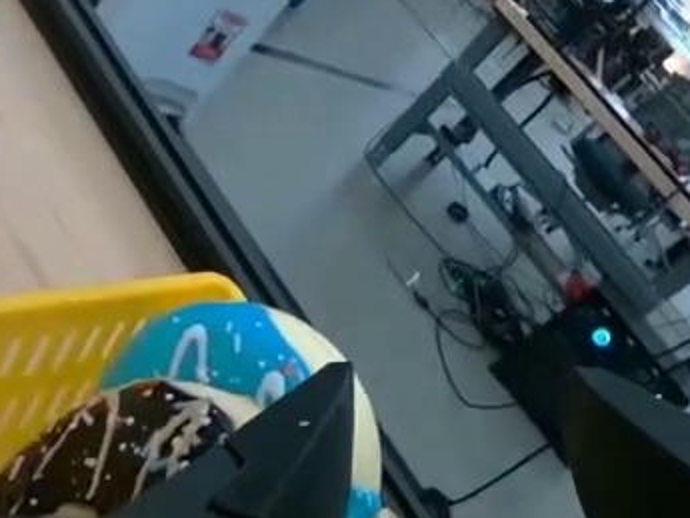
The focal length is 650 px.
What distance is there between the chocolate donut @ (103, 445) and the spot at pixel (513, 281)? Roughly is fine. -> Around 2.7m
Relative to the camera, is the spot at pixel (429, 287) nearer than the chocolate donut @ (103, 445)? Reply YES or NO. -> NO
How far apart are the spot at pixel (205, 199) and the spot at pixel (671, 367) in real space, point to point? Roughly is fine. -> Around 2.1m
